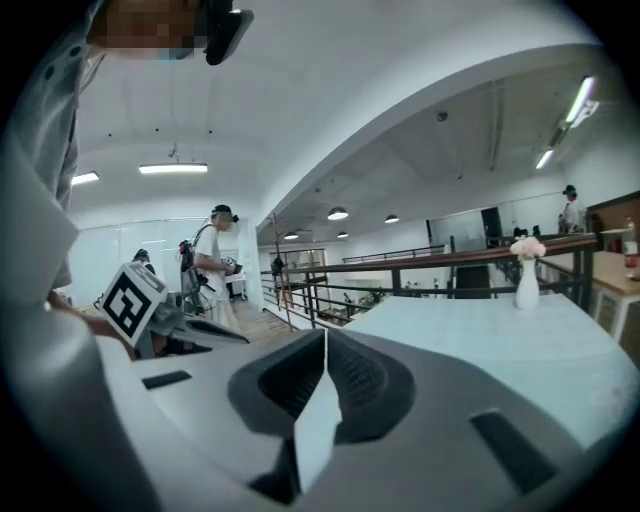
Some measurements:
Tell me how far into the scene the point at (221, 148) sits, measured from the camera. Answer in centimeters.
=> approx. 239.4 centimeters
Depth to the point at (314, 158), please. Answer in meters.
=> approx. 1.621 meters
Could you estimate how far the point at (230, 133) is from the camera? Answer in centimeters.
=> approx. 215.2 centimeters
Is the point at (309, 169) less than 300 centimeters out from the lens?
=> yep
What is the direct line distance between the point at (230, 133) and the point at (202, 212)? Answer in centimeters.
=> approx. 185.4 centimeters
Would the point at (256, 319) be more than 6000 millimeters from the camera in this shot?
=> nope
